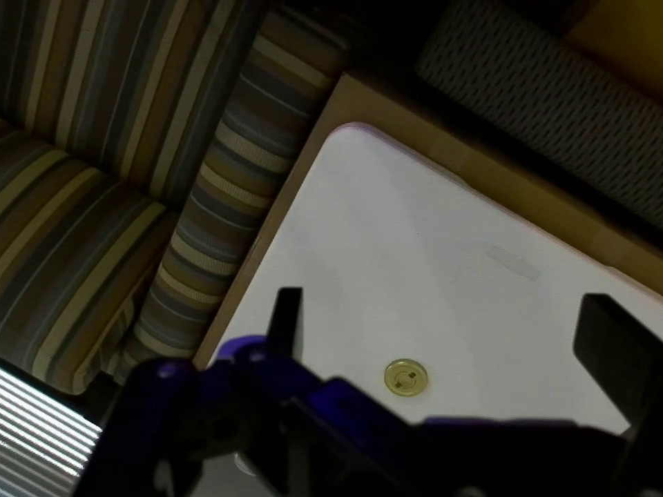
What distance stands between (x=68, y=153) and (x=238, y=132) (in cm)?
47.4

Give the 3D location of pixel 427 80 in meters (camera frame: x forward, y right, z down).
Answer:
(0.678, 0.129, -0.226)

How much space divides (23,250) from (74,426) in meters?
0.572

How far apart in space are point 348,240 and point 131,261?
422 millimetres

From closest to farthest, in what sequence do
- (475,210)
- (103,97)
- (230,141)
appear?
(475,210), (230,141), (103,97)

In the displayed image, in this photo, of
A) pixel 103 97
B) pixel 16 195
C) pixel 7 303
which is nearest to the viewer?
pixel 7 303

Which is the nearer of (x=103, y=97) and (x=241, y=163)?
(x=241, y=163)

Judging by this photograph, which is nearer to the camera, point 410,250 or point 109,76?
point 410,250

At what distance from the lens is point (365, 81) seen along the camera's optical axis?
0.671 meters

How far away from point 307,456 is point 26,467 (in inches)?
53.46

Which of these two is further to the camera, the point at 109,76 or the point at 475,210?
the point at 109,76

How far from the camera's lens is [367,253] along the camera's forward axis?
28.07 inches

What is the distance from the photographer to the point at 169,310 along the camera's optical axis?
88.0 centimetres

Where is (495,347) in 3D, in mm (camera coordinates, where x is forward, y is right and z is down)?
(738, 242, 146)

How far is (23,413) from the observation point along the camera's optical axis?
1.213 m

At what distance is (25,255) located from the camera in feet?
2.811

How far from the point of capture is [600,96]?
2.117ft

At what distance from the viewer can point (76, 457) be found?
3.965 ft

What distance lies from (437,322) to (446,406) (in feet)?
0.522

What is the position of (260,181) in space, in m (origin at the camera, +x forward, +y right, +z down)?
(0.756, -0.105, -0.100)

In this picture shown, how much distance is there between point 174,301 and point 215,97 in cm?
36.6

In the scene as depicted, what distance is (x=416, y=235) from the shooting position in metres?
0.689

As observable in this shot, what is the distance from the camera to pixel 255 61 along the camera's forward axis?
2.294 ft
